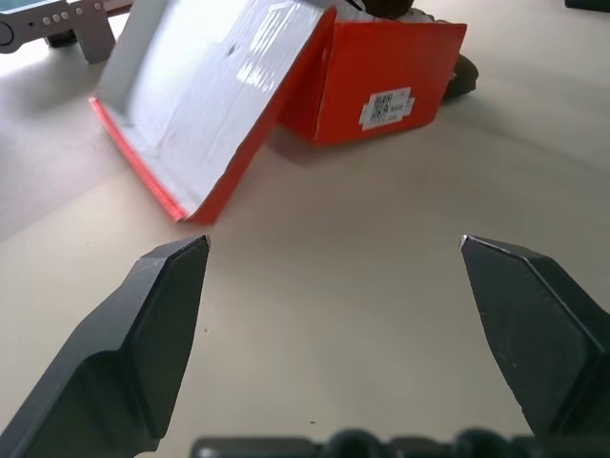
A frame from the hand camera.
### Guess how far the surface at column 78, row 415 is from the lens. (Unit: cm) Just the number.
5.6

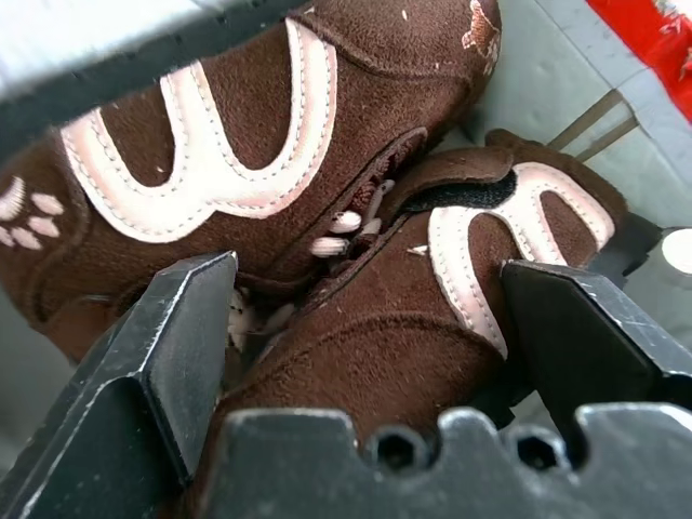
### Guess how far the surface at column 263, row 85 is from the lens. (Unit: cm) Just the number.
9.8

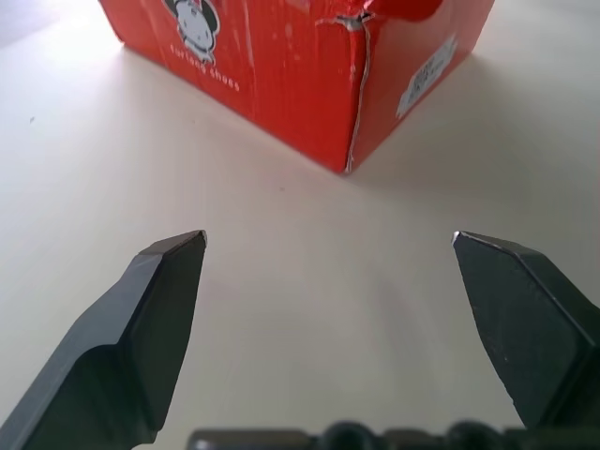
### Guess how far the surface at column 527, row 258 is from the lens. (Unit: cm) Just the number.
7.6

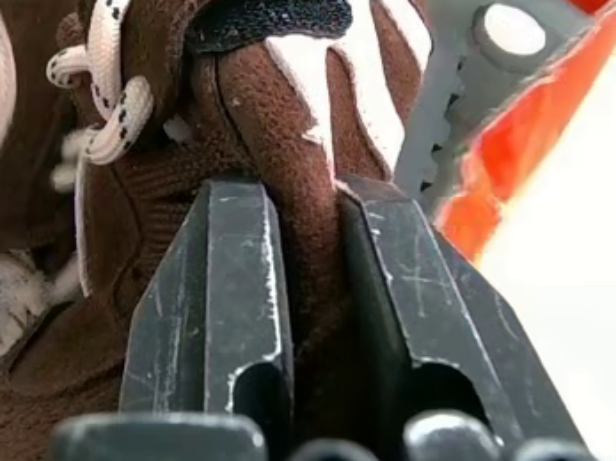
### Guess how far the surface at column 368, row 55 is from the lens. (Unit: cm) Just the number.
10.7

